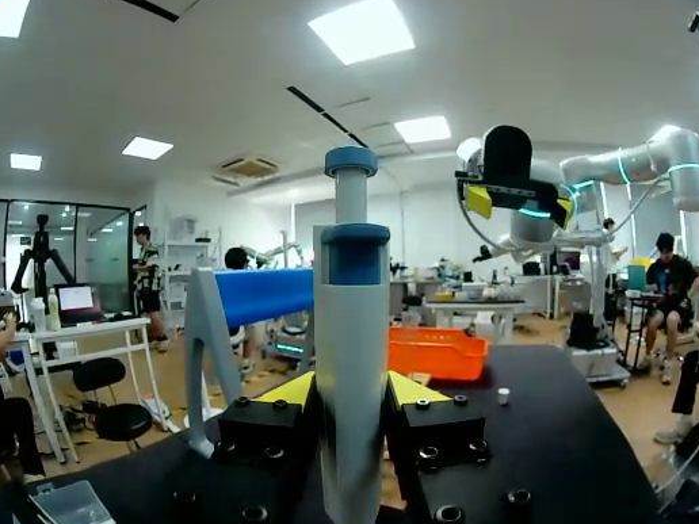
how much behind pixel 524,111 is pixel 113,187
Approximately 4.7 ft.
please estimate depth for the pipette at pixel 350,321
0.3 ft, roughly.
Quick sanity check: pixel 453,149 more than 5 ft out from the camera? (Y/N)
Y.
